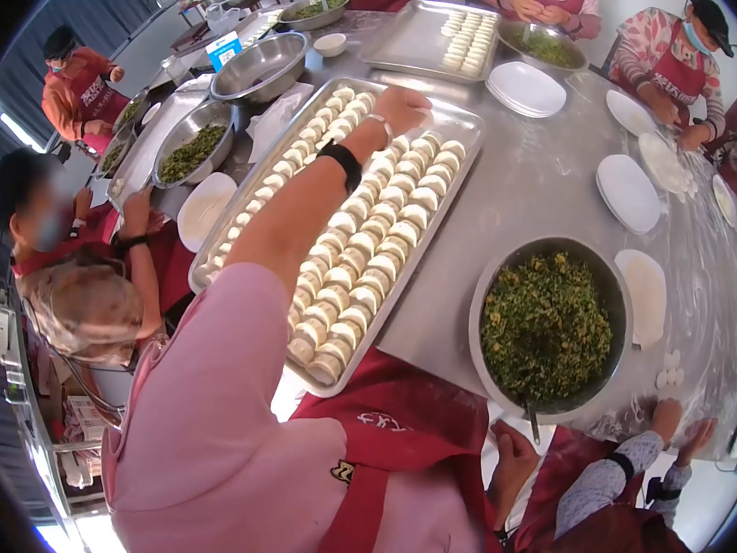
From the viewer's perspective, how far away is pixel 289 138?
22.39 inches

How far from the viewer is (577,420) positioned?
36.6 centimetres

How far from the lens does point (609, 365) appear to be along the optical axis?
1.030ft

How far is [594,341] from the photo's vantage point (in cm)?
31.4

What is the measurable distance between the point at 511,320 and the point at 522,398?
123 millimetres

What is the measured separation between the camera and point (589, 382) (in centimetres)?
32.5

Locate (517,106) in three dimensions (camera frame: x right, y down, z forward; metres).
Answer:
(0.332, -0.382, 0.487)

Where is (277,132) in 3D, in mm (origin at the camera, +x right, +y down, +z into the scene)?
(-223, -340, 590)

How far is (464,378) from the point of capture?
0.422 meters

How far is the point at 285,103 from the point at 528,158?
57.6cm

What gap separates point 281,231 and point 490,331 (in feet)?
0.989

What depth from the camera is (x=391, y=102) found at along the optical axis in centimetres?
33.0

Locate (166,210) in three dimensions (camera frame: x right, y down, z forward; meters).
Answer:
(-0.602, -0.187, 0.665)

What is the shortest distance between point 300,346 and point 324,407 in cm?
11.5

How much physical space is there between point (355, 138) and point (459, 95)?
1.480ft

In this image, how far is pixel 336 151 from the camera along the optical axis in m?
0.290

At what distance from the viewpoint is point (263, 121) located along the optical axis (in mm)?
589

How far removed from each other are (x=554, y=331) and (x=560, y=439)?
0.356m
